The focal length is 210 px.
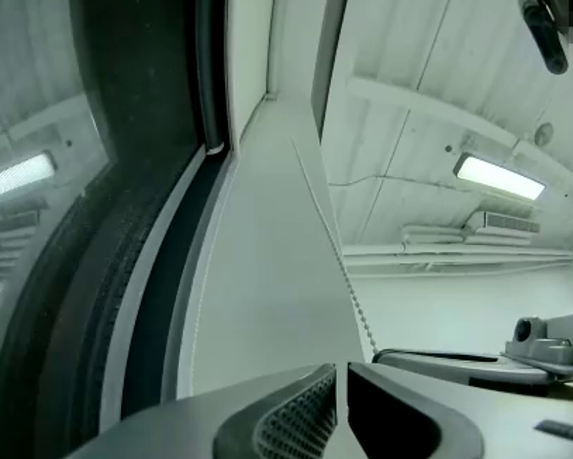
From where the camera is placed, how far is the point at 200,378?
23.8 cm

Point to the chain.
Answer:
[342, 271]

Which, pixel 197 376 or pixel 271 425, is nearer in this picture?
pixel 271 425

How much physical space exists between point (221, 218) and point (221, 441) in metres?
0.424

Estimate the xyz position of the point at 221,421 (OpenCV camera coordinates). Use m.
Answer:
(-0.025, 0.060, 0.053)

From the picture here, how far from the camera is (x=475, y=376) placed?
6.6cm

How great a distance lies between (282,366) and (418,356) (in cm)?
20.1

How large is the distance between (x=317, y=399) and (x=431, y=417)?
0.166 ft

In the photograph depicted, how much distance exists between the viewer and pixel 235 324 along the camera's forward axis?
292mm

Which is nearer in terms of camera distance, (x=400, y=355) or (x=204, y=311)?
(x=400, y=355)

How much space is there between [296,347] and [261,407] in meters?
0.228

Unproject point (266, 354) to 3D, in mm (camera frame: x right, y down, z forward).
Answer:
(-33, 165, 260)

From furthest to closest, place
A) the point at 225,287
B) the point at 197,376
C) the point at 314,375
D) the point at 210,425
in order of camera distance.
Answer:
the point at 225,287 → the point at 197,376 → the point at 314,375 → the point at 210,425

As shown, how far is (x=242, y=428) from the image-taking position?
4.9 centimetres

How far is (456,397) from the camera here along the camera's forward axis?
0.043m

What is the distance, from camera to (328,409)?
0.261 ft

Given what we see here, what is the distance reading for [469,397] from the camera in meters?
0.040

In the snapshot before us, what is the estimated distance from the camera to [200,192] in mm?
435
